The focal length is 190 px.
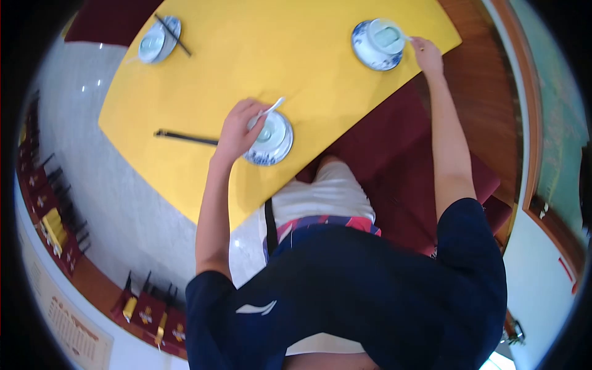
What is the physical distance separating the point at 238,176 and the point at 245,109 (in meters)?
0.28

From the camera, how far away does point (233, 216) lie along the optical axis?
0.66 meters

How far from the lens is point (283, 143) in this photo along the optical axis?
515 millimetres

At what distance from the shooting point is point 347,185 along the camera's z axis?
66.6 cm

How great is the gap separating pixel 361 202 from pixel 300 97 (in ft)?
1.27

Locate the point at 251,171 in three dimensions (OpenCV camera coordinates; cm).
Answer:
(-16.8, -5.3, 56.4)

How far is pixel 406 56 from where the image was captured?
0.43 m

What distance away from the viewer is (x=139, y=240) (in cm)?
140.8

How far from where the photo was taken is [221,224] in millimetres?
370

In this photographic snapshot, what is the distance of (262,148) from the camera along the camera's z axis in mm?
525

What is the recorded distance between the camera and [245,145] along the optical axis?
353mm

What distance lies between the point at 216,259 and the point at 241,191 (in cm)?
28.6

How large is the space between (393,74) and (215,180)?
56.5 centimetres

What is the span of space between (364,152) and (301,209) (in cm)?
48.8

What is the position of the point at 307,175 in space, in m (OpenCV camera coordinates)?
(0.007, -0.062, 0.845)

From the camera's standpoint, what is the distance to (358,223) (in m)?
0.50

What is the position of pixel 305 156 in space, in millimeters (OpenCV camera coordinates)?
(-3, -98, 563)

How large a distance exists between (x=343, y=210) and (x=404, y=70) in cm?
49.3
